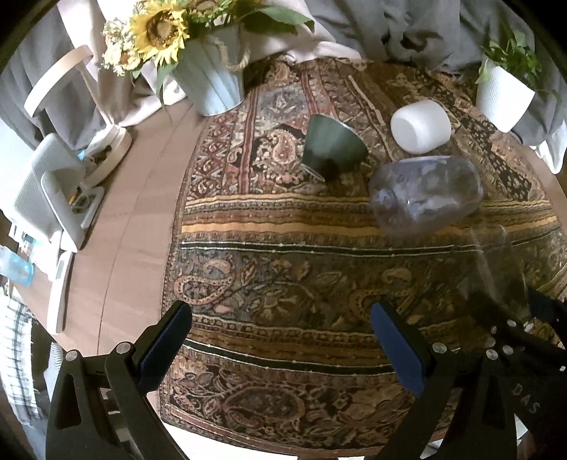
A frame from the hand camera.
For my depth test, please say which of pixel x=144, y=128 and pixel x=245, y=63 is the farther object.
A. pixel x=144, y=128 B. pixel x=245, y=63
A
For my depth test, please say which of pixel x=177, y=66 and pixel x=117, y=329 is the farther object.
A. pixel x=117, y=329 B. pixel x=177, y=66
B
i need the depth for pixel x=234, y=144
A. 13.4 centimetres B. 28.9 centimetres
B
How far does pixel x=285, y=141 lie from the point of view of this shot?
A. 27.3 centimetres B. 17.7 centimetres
A
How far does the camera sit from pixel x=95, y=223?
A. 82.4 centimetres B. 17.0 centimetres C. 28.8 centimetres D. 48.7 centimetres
C
